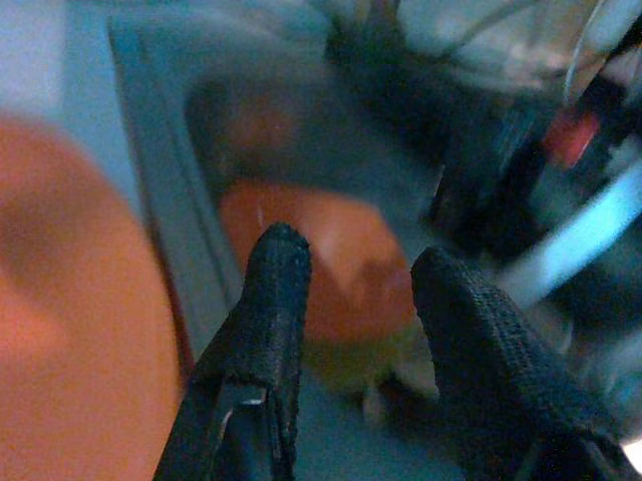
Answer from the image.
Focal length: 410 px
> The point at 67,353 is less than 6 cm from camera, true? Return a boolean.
false
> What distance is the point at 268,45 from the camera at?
41.8 cm
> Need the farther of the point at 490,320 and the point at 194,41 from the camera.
the point at 194,41
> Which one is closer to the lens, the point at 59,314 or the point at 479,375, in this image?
the point at 479,375
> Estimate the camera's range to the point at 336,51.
45.8 cm
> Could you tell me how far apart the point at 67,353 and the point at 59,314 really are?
1.7 cm
